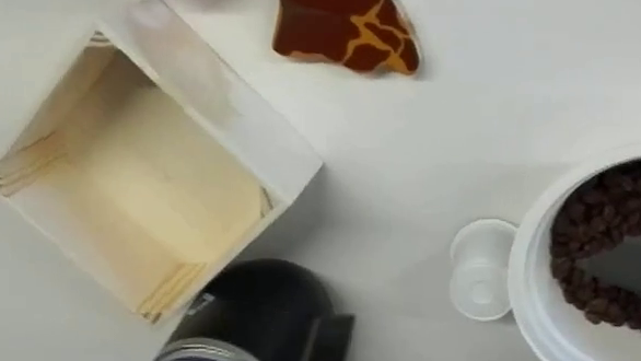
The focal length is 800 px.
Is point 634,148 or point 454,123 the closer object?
point 634,148

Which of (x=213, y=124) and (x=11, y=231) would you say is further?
(x=11, y=231)

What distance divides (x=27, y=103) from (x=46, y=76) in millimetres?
25

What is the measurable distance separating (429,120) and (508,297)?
0.107 m

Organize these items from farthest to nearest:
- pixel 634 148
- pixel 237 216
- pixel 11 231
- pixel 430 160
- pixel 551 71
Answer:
pixel 11 231 → pixel 237 216 → pixel 430 160 → pixel 551 71 → pixel 634 148

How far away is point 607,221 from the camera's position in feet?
1.362

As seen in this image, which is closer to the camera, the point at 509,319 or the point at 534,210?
the point at 534,210

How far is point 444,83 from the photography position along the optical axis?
0.437 metres

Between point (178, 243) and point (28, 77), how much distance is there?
13.3 cm

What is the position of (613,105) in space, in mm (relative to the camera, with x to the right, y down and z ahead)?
(154, -40, 414)

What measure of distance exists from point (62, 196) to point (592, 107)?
0.316m

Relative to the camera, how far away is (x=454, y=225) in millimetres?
469

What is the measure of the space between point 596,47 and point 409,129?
4.35 inches

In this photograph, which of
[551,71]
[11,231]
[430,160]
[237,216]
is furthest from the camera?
[11,231]

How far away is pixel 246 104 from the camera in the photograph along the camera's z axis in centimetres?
45.9

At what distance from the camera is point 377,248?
490mm

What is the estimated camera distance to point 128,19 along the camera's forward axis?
43.6 cm

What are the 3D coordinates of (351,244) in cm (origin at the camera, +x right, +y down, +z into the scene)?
(2.0, 4.0, 49.4)

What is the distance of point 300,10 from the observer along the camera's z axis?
0.437m

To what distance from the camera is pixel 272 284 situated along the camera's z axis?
19.02 inches

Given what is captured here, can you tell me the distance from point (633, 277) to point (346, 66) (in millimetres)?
194

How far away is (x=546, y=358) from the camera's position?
0.422 m

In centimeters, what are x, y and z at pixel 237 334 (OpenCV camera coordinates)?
(-4.3, 8.2, 42.8)
